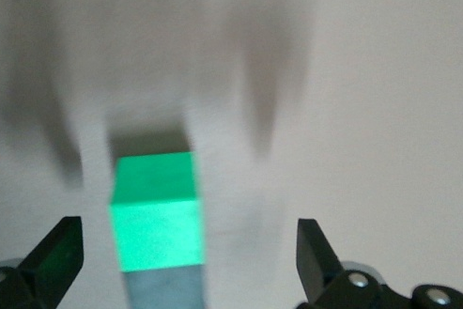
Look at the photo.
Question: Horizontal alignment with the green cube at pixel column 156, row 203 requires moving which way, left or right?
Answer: left

